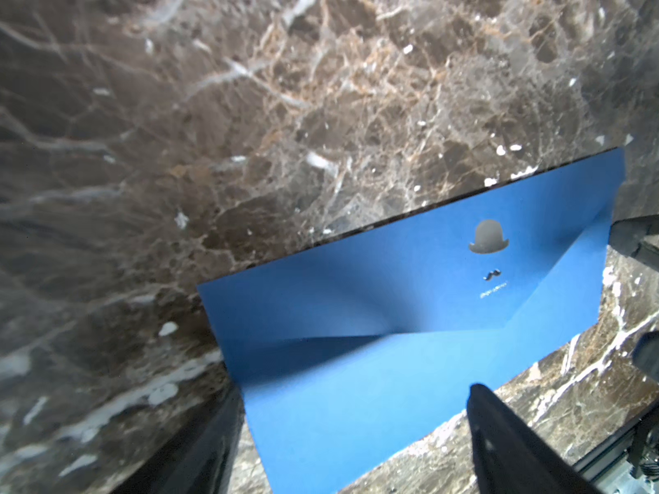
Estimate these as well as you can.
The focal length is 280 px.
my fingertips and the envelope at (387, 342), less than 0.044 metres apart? Yep
